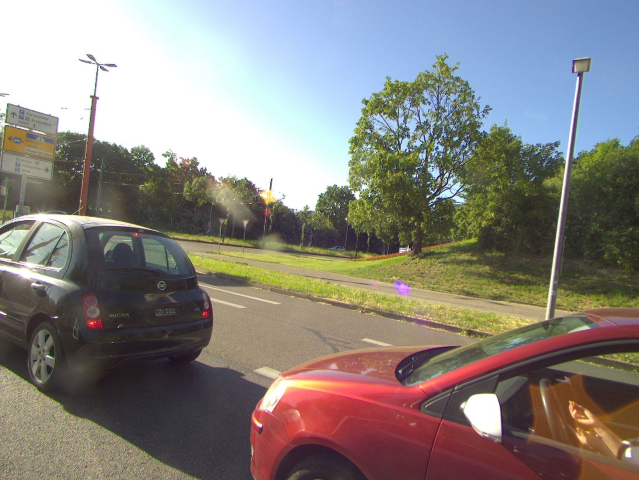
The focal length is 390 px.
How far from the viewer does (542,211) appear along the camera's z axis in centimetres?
1983

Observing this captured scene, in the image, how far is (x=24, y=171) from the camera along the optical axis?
2008cm

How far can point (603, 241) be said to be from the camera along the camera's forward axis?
17.7m

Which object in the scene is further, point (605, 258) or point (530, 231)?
point (530, 231)

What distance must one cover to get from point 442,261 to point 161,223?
60.2 meters

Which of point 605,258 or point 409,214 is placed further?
point 409,214

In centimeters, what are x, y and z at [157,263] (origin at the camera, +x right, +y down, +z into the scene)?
(-165, 23, 400)

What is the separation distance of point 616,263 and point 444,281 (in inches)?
285

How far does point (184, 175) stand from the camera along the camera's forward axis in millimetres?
74084

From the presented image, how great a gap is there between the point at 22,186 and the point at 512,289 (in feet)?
227

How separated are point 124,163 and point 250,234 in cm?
2543

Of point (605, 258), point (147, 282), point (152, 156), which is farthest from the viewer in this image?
point (152, 156)

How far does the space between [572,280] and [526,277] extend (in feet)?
5.73

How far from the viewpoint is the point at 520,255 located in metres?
20.2

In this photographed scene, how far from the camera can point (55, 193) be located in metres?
62.9

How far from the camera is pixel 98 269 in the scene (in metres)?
3.51

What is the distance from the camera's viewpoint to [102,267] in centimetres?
357

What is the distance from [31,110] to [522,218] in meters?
25.5

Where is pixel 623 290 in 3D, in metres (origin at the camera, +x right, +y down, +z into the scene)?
(11.87, 1.90, 15.39)

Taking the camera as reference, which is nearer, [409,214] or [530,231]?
[530,231]

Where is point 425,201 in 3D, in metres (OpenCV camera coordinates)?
(5.44, -1.91, 20.28)

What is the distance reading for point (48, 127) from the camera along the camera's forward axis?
20.7 metres

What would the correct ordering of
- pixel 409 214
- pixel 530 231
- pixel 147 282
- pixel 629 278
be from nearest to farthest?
pixel 147 282, pixel 629 278, pixel 530 231, pixel 409 214
